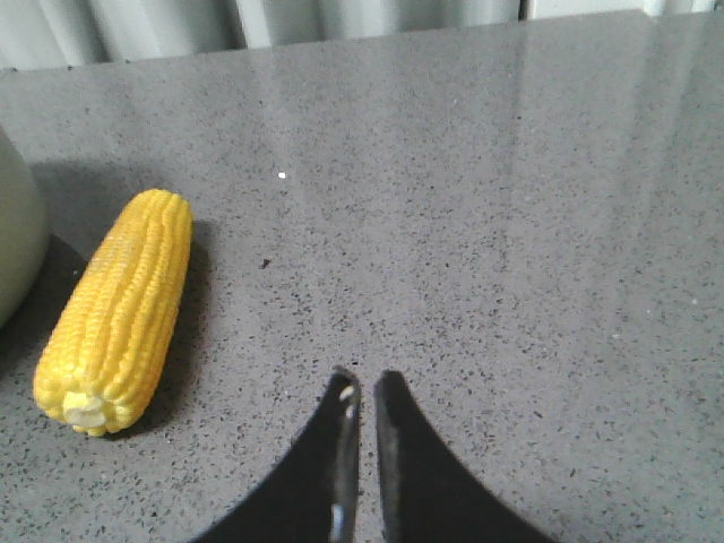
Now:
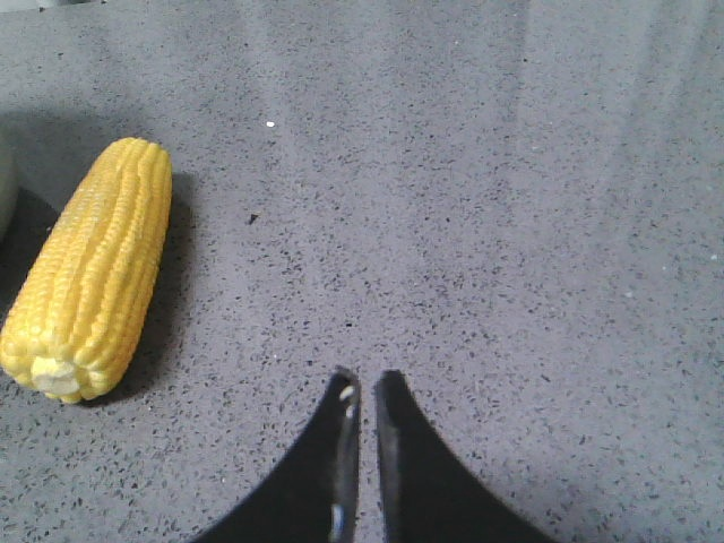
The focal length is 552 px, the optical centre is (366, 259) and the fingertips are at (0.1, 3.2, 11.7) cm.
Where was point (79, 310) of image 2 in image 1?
[108, 349]
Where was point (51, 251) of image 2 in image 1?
[83, 294]
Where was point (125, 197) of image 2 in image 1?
[150, 244]
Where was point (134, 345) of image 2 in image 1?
[155, 382]
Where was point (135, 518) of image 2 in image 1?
out of view
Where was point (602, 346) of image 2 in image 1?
[591, 385]
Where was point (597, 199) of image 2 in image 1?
[586, 247]
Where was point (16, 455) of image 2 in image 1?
[43, 485]
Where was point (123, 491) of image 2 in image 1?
[144, 519]
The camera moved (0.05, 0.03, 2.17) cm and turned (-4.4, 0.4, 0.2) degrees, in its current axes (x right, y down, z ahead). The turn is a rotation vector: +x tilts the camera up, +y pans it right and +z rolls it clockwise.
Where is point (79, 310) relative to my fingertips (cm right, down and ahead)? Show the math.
In image 1: (108, 349)
Lens distortion: small
Without the rotation = (108, 349) rotated by (4.4, -0.4, -0.2) degrees = (106, 307)
Shift in x = 106 - 79 = 27 px
Pixels from centre = 106 - 366 = -260 px
Depth = (focal length * move right - pixels from centre * move ahead) / shift = (552 * 0.05 - (-260) * 2.17) / 27 = (27.6 - (-564.2)) / 27 = 591.8 / 27 = 21.9 cm
Right of the camera = (x - centre x) * depth / focal length = (79 - 366) * 21.9 / 552 = -11.4 cm
Down from the camera = (y - centre y) * depth / focal length = (310 - 259) * 21.9 / 552 = 2.0 cm
From the fingertips = (right, down, depth) - fingertips = (-11.4, 2.0, 21.9) - (0.1, 3.2, 11.7) = (-11.5, -1.2, 10.2) cm
Is that point where the fingertips would close? no
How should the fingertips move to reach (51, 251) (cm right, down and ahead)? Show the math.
In image 1: (83, 294)
Lens distortion: small
Without the rotation = (83, 294) rotated by (4.4, -0.4, -0.2) degrees = (79, 253)
Shift in x = 79 - 51 = 28 px
Pixels from centre = 79 - 366 = -287 px
Depth = (focal length * move right - pixels from centre * move ahead) / shift = (552 * 0.05 - (-287) * 2.17) / 28 = (27.6 - (-622.79)) / 28 = 650.39 / 28 = 23.2 cm
Right of the camera = (x - centre x) * depth / focal length = (51 - 366) * 23.2 / 552 = -13.2 cm
Down from the camera = (y - centre y) * depth / focal length = (251 - 259) * 23.2 / 552 = -0.3 cm
From the fingertips = (right, down, depth) - fingertips = (-13.2, -0.3, 23.2) - (0.1, 3.2, 11.7) = (-13.3, -3.5, 11.5) cm
Is that point where the fingertips would close? no
